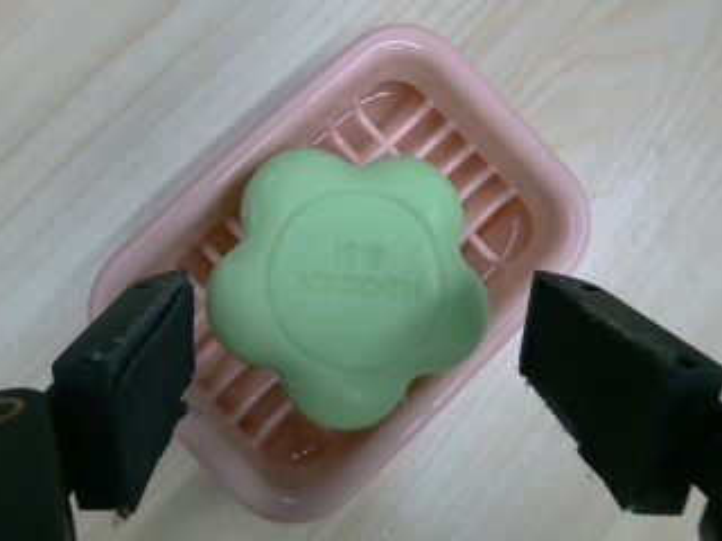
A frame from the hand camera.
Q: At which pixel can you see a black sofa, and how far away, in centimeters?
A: There isn't a black sofa in this view.
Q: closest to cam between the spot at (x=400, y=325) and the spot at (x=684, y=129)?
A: The spot at (x=400, y=325).
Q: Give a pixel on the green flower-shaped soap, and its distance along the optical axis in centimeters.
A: (x=348, y=285), 10.4 centimeters
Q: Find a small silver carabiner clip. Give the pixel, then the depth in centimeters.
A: There isn't a small silver carabiner clip in this view.
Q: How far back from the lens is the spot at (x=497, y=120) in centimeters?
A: 13.9 centimeters.
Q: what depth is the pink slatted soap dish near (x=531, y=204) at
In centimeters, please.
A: 14.5 centimeters.
